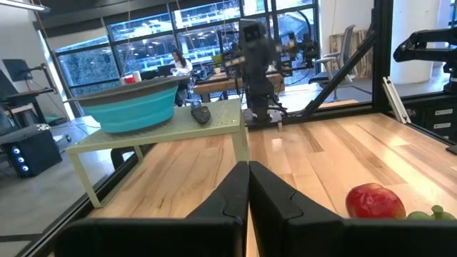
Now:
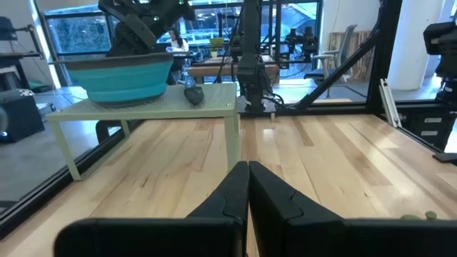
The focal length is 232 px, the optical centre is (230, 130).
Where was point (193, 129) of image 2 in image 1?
[204, 147]
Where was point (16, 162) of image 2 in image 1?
[38, 195]
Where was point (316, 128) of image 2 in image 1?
[325, 133]
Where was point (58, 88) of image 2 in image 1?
[72, 119]
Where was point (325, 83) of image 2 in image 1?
[329, 87]
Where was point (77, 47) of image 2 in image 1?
[87, 78]
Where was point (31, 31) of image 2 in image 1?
[45, 69]
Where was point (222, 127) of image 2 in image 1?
[231, 142]
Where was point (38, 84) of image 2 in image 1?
[53, 118]
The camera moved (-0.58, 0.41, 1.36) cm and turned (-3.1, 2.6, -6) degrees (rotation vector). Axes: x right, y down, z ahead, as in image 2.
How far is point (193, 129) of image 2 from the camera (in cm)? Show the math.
Match in image 1: (204, 147)
Lens distortion: small
Corrected for the turn = (204, 147) rotated by (3.1, -2.6, 6) degrees = (192, 131)
Shift in y = 131 - 129 = 2 px, too small to triangulate
Depth by eye ≈ 65.6 cm
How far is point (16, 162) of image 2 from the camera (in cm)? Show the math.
Match in image 1: (38, 195)
Lens distortion: small
Corrected for the turn = (38, 195) rotated by (3.1, -2.6, 6) degrees = (17, 163)
Shift in x = 17 - 16 = 1 px, too small to triangulate
Depth by eye ≈ 232.0 cm
